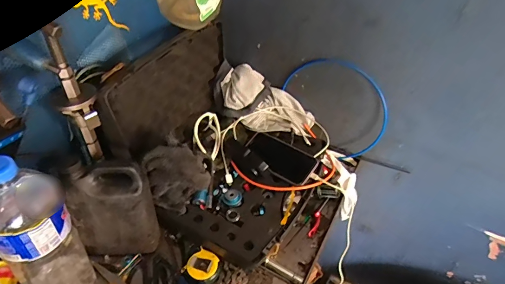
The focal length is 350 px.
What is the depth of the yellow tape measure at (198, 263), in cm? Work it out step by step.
Endpoints: (212, 252), (194, 280)
Actual size ≈ 5.9 cm
Size in pixels = √((212 − 194)² + (280 − 252)²) = 33 px
Depth = focal length × actual size / size in pixels = 350 × 5.9 / 33 = 62.6 cm
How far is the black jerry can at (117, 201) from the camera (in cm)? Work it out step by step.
Endpoints: (67, 206), (154, 206)
Actual size ≈ 14.8 cm
Size in pixels = 154 − 67 = 87 px
Depth = focal length × actual size / size in pixels = 350 × 14.8 / 87 = 59.5 cm
